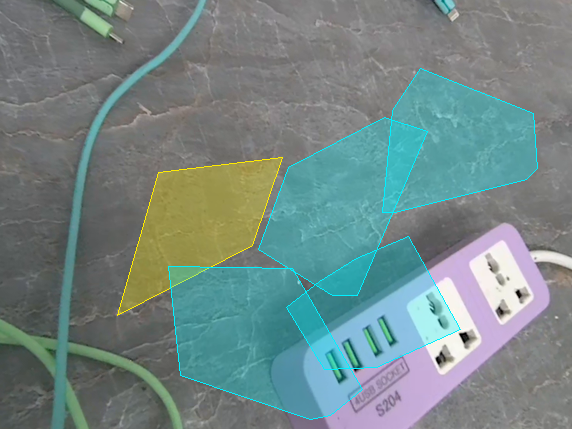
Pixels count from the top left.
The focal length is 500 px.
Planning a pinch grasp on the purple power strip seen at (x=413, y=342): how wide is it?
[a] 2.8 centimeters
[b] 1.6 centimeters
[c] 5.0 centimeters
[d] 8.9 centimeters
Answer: [c]
